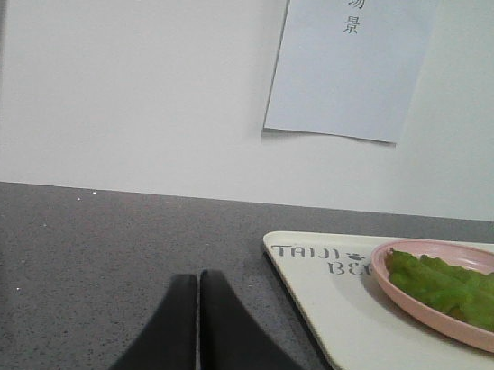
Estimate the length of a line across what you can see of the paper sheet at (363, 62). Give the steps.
Actual span: about 20.9 cm
Opposite edges: (278, 53), (419, 68)
Span in pixels = sqrt((419 - 278)^2 + (68 - 53)^2) = 142 px
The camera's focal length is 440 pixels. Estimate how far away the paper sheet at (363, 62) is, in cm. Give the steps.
Depth = focal length * actual span / span in pixels = 440 * 20.9 / 142 = 64.8 cm
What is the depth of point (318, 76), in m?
0.646
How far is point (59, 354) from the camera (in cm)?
30.6
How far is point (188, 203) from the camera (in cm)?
65.7
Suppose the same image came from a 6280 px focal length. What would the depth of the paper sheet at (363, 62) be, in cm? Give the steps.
Depth = focal length * actual span / span in pixels = 6280 * 20.9 / 142 = 924.3 cm
